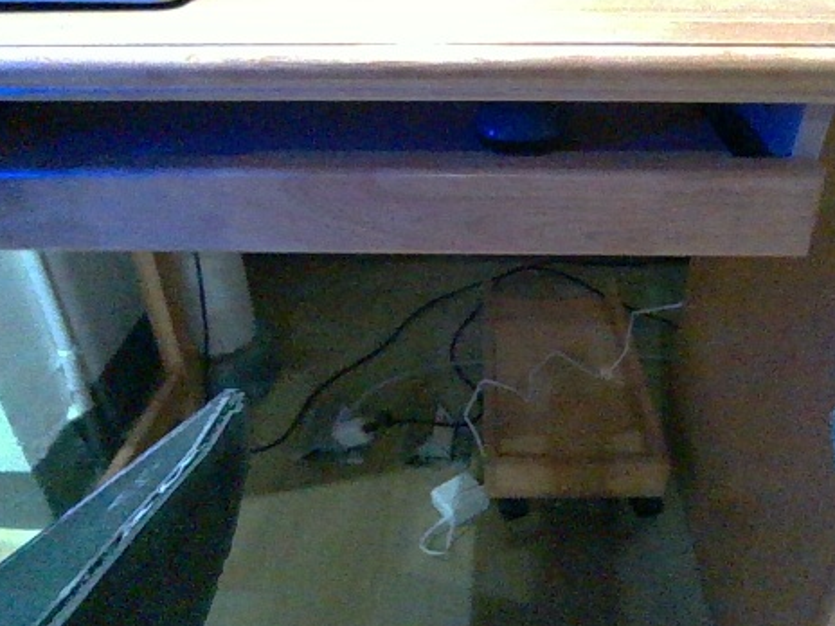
**I need the distance between the fingertips and the mouse at (x=517, y=125). (in m)**
0.279 m

